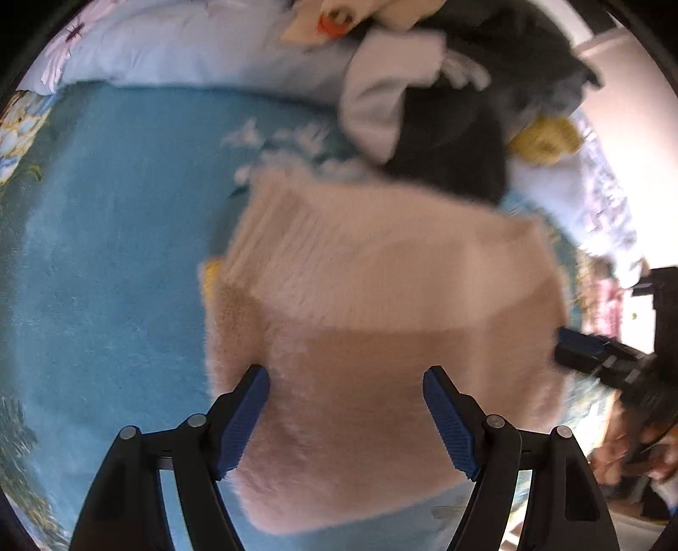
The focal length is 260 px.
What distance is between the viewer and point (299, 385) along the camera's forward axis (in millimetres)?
135

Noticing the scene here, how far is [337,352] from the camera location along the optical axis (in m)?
0.14

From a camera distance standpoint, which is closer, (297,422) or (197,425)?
(197,425)

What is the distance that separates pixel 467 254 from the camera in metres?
0.18

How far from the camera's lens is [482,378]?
16.9cm

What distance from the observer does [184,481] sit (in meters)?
0.05

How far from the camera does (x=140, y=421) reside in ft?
0.41

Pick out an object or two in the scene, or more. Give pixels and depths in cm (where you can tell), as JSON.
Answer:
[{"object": "fuzzy pink sweater", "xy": [373, 322], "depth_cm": 15.4}, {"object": "dark garment", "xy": [458, 140]}, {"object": "blue flowered bedspread", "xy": [110, 254]}, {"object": "pale blue quilt", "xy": [191, 47]}]

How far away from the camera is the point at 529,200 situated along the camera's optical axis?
0.32 m

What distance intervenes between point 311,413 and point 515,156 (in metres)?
0.41

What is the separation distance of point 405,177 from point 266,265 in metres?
0.14

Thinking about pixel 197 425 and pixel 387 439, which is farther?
pixel 387 439

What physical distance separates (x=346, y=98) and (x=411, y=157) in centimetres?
7.6

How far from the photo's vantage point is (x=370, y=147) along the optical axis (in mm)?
190

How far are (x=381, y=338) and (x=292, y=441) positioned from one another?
0.267 feet

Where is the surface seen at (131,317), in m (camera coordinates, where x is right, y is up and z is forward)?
(-0.142, -0.017, 0.131)

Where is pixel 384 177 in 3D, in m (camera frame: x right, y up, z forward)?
(0.035, 0.098, 0.205)
